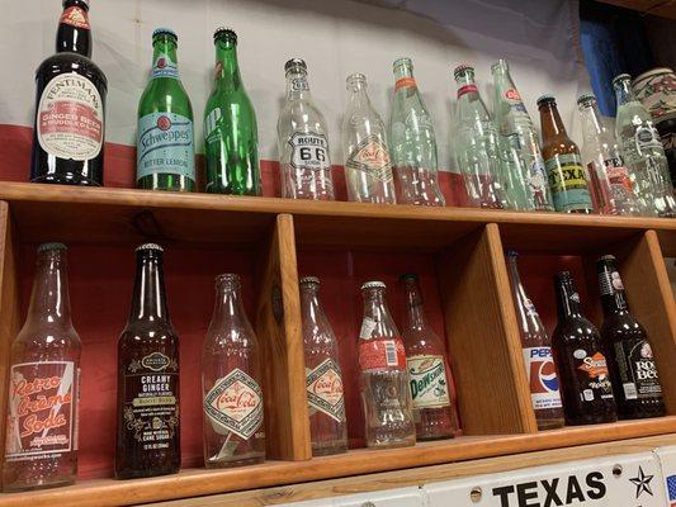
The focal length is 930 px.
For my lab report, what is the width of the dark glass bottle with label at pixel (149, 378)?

~2.2 in

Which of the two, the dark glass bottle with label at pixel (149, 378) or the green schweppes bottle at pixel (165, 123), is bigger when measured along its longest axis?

the dark glass bottle with label

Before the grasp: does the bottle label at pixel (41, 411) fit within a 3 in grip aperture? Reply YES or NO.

YES

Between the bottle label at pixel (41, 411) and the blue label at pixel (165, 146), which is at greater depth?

the blue label

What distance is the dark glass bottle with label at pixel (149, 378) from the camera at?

~35.1 in

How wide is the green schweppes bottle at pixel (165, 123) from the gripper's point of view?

~2.3 in

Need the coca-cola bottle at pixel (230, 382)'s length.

~7.6 in

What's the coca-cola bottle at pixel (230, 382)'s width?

~2.2 in

